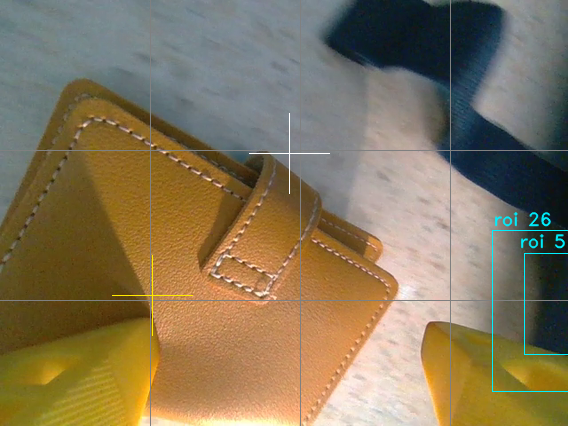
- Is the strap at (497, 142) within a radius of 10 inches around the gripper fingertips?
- Yes
